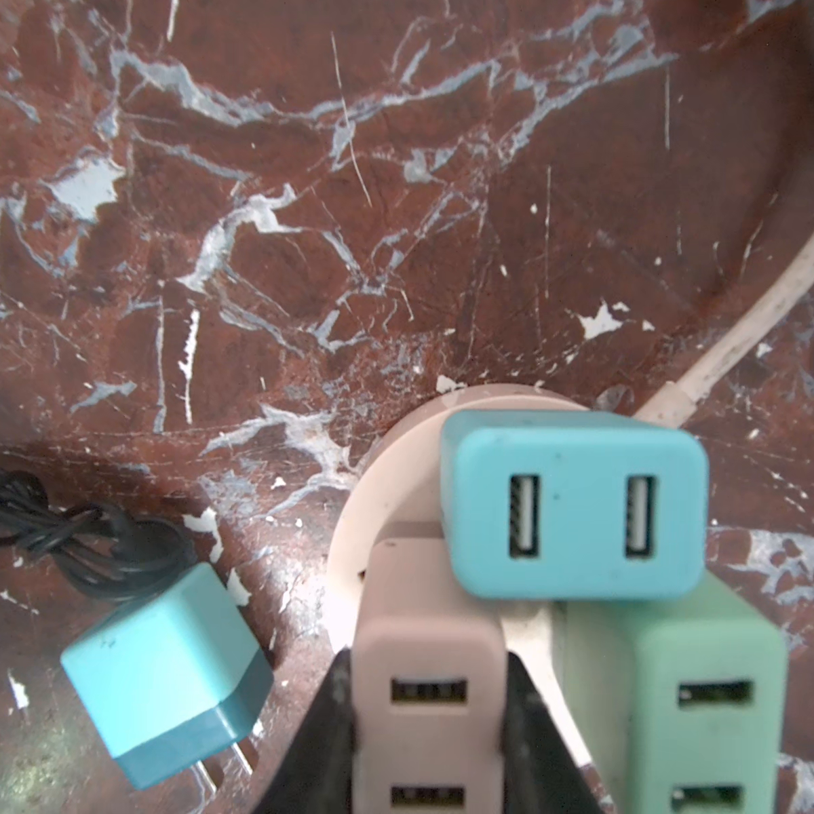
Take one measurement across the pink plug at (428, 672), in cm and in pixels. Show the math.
Actual span ≈ 2.7 cm
Opposite edges: (352, 672), (505, 672)
Apparent span = 505 - 352 = 153 px
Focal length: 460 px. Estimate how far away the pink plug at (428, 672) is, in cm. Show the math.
Distance = focal length * actual span / apparent span = 460 * 2.7 / 153 = 8.1 cm
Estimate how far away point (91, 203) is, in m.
0.136
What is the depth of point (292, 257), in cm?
13.8
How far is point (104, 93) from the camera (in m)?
0.132
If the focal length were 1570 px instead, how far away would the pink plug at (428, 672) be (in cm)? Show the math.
Distance = focal length * actual span / apparent span = 1570 * 2.7 / 153 = 27.7 cm
